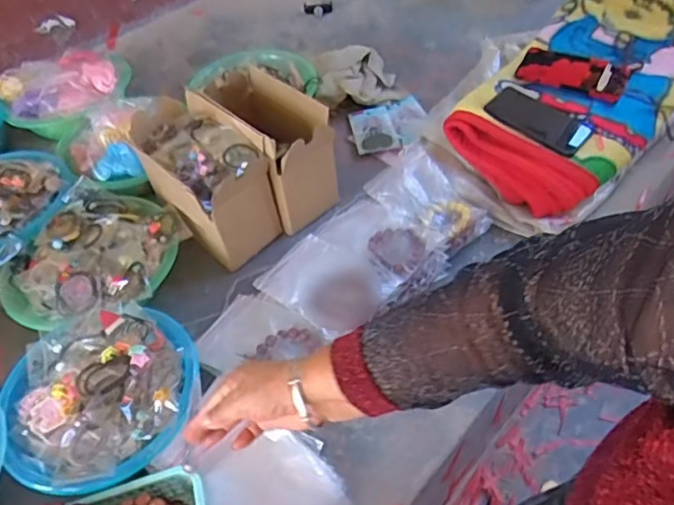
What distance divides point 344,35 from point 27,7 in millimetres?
682

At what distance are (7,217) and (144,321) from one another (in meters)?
0.313

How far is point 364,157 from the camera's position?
1.027m

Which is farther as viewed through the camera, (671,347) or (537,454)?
(537,454)

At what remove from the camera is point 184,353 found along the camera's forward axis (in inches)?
28.90

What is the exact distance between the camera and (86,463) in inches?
24.89

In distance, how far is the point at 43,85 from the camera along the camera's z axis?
3.588 ft

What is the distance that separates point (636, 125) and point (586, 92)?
0.096 meters

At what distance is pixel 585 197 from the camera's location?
34.62 inches

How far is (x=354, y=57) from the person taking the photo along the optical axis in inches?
45.86

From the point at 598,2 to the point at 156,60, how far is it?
0.981 meters

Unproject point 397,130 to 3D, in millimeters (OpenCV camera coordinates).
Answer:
(114, -227, 1058)

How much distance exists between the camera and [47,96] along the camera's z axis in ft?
3.547

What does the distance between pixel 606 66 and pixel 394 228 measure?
19.16 inches

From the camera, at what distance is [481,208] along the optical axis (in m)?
0.873

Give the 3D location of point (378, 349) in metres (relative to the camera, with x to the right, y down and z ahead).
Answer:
(0.034, 0.077, 0.464)

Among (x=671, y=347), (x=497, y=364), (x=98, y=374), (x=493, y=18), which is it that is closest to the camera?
(x=671, y=347)

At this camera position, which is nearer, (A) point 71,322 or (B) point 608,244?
(B) point 608,244

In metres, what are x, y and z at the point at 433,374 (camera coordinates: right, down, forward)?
(0.076, 0.094, 0.449)

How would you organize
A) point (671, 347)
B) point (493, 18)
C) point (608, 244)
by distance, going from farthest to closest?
point (493, 18) → point (608, 244) → point (671, 347)

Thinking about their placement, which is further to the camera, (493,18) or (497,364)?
(493,18)

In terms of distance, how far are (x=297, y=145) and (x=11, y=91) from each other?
25.83 inches

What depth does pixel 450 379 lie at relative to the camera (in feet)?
1.477
